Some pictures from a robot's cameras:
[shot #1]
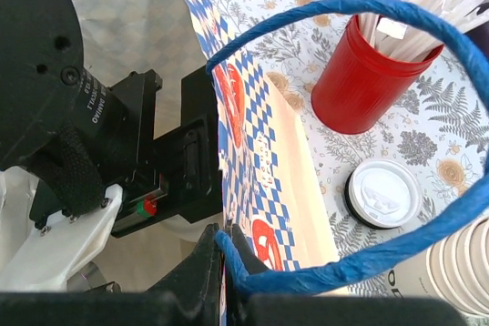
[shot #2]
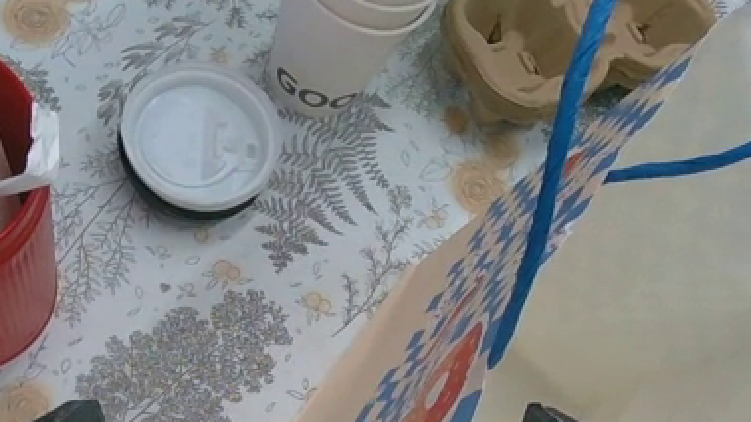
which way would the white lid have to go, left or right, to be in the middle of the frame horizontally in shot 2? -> Right
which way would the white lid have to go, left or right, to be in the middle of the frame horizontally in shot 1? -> Left
